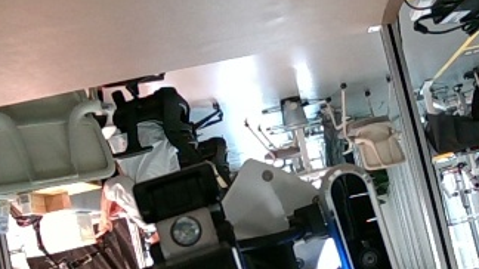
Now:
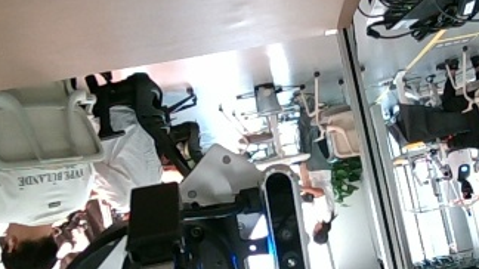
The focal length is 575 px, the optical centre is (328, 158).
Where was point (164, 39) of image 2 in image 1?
[199, 38]
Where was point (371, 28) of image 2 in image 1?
[419, 23]
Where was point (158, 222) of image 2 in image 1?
moved
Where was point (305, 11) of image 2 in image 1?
[349, 3]
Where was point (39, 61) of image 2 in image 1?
[65, 65]
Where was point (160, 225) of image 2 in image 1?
moved
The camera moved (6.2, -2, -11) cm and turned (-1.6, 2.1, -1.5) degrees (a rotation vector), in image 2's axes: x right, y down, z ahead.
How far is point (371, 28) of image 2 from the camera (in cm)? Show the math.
Match in image 1: (419, 23)
Lens distortion: small
Corrected for the turn = (419, 23) rotated by (1.6, -2.1, 1.5) degrees = (402, 9)
Parallax in x = 402 − 371 = 31 px
Pixels from centre = 402 − 328 = 74 px
Depth = (focal length × move right − pixels from centre × move ahead) ÷ parallax = (575 × 6.2 − 74 × (-11)) ÷ 31 = (3565 − (-814)) ÷ 31 = 4379 ÷ 31 = 141.3 cm
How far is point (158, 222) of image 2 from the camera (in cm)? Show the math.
Match in image 1: it moved, so can't triangulate
Estimated depth ≈ 32.4 cm
